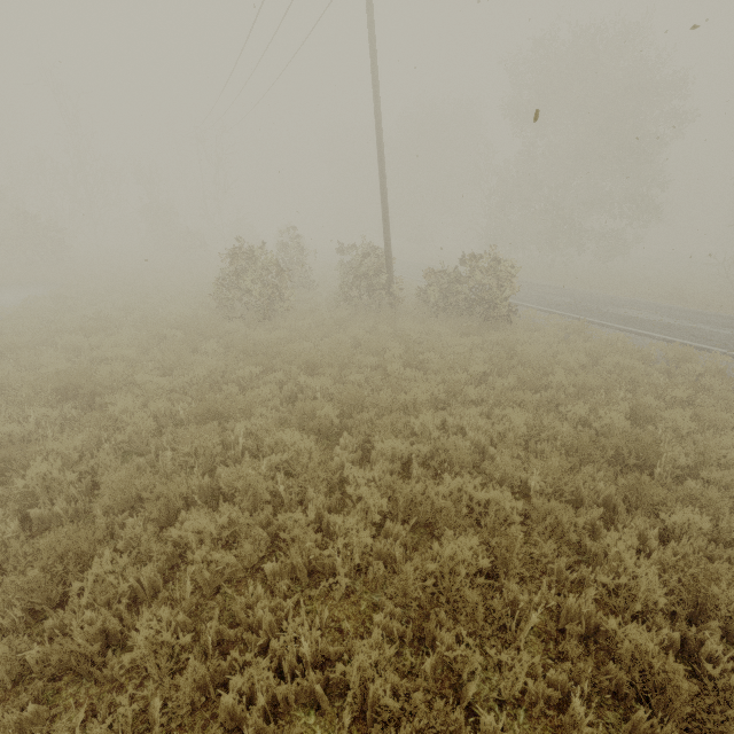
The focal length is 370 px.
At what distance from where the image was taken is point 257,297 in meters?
12.6

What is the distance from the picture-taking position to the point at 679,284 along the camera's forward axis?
24.9m

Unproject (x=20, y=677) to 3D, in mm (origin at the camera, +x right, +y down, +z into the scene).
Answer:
(-2993, 2676, 3166)

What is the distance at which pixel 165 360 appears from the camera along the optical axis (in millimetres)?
8898

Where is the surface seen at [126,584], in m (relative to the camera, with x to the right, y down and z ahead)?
(-2.35, 2.12, 3.58)

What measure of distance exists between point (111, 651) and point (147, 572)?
657 millimetres

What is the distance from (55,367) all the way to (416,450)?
831cm

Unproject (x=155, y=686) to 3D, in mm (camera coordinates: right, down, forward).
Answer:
(-1735, 2619, 3010)

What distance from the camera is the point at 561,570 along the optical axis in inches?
162

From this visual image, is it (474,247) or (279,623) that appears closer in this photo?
(279,623)

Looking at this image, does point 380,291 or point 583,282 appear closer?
point 380,291

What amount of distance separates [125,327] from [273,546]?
10.7 m

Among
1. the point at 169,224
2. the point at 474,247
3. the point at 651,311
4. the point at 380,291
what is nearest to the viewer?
the point at 380,291

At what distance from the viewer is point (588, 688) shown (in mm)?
3041

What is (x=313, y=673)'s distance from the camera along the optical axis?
9.87 ft

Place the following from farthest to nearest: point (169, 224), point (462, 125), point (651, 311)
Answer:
1. point (462, 125)
2. point (169, 224)
3. point (651, 311)

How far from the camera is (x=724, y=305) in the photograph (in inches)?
741

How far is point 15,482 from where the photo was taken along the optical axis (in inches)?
184

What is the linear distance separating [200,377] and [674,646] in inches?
334

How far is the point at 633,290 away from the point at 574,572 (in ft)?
76.2

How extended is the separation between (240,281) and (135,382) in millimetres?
5155

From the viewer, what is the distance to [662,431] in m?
6.71

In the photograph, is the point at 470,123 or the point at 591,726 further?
the point at 470,123
